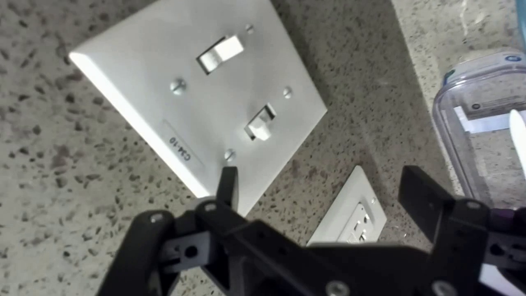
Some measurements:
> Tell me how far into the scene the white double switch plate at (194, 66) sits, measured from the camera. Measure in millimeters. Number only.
152
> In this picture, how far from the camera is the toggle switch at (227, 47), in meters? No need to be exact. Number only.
0.16
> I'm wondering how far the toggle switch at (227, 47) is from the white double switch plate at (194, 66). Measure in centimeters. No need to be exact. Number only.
2
